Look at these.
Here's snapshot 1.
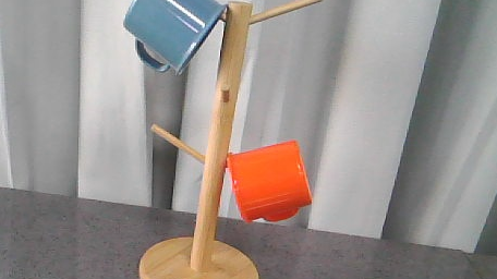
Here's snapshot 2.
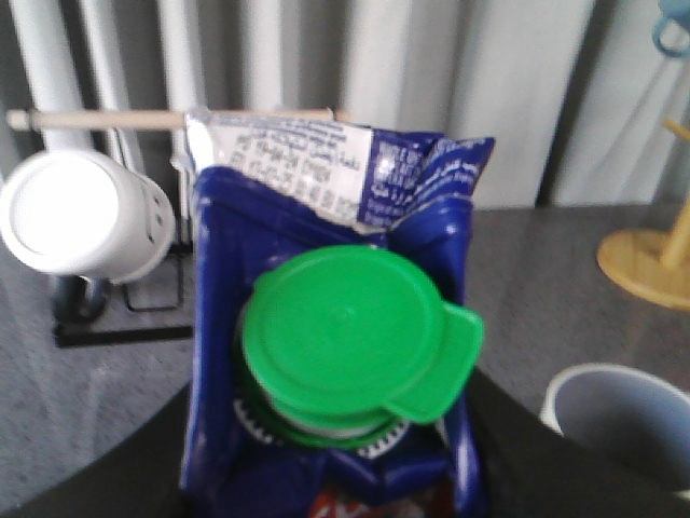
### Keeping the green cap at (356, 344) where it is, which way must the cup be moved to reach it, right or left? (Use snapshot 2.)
Right

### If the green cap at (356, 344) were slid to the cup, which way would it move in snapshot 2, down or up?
Up

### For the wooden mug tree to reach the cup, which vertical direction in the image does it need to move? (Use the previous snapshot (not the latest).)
Up

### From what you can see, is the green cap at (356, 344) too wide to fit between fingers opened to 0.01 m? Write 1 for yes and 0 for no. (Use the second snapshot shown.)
1

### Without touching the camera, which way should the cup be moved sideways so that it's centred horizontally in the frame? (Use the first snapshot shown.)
Right

